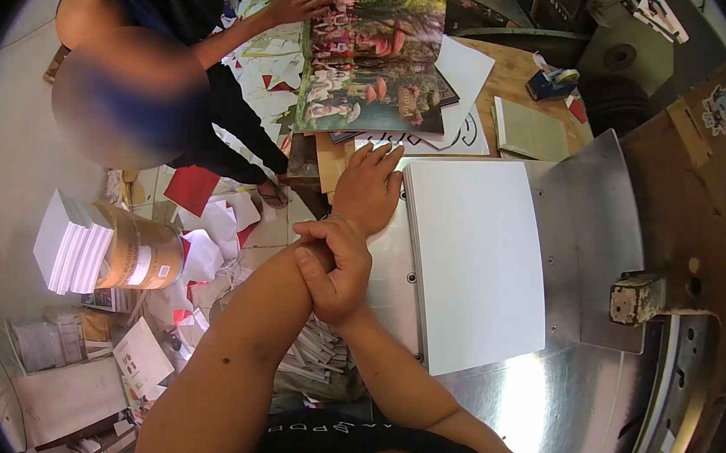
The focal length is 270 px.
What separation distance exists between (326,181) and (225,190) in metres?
0.906

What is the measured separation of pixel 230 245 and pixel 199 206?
0.946ft

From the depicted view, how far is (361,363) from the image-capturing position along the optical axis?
0.320 metres

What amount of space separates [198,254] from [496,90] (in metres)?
1.334

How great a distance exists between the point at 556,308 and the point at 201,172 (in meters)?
1.523

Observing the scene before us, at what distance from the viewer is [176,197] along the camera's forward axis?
1.179 metres

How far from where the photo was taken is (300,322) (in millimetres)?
282

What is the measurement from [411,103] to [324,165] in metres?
0.214

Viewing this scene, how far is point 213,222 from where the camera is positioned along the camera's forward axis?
1.167m

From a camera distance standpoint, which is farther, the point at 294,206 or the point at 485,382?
the point at 294,206

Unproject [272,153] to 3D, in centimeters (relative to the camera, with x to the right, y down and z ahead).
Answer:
(-37.1, -29.9, 104.0)

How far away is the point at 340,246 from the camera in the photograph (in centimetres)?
29.3

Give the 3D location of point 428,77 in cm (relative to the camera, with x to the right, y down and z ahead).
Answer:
(14.0, -32.5, 51.4)

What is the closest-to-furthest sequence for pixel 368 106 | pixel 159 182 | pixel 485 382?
pixel 485 382 → pixel 368 106 → pixel 159 182

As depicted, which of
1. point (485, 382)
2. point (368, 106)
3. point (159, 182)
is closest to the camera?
point (485, 382)

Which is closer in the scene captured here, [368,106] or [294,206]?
[368,106]

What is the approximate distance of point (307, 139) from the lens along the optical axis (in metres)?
0.562

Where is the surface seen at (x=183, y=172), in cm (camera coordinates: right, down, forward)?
(-95.9, -29.4, 119.8)

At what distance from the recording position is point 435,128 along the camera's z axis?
506mm

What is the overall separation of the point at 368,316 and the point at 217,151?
2.485 ft

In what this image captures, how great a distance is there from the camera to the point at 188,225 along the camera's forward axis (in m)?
1.153

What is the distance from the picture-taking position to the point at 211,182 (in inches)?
48.06
